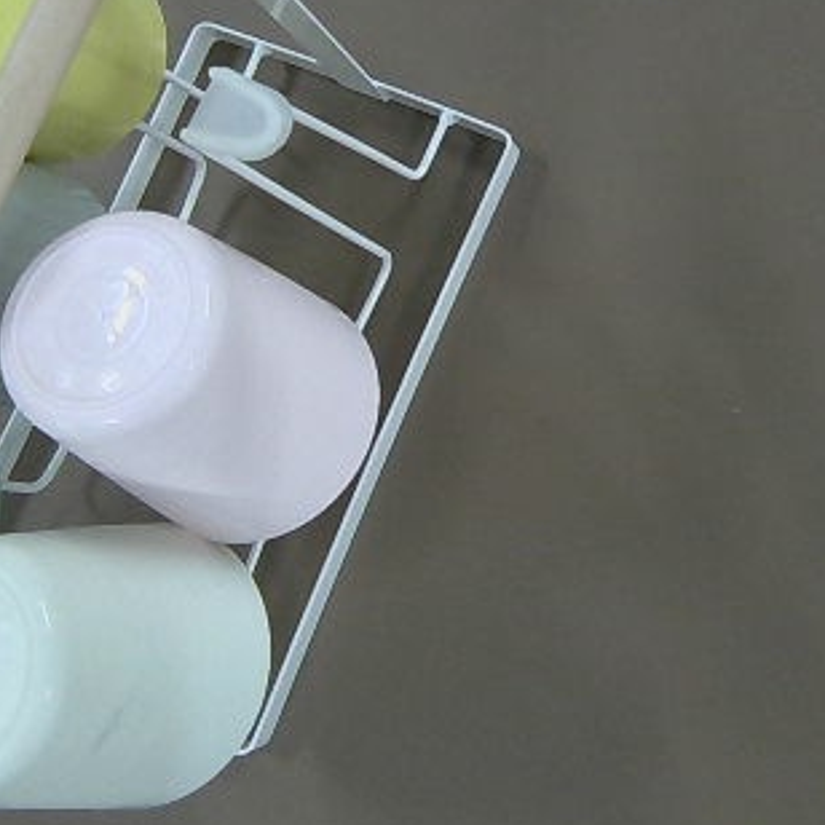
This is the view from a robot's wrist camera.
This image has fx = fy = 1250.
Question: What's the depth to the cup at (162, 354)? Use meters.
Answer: about 0.284 m

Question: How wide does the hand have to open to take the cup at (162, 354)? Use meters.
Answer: about 0.063 m

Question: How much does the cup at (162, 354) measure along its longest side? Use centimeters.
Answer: about 10.1 cm

